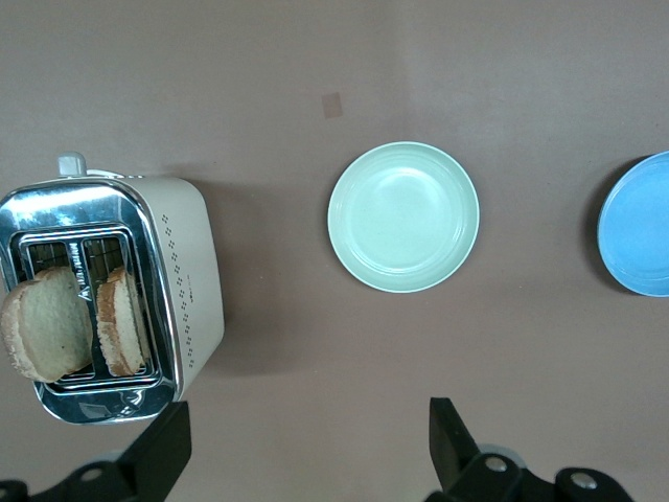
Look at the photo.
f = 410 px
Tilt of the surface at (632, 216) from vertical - 87 deg
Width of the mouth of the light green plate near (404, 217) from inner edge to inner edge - 7 inches
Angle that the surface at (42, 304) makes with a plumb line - 8 deg
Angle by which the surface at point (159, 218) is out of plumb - 4 deg
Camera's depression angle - 79 deg
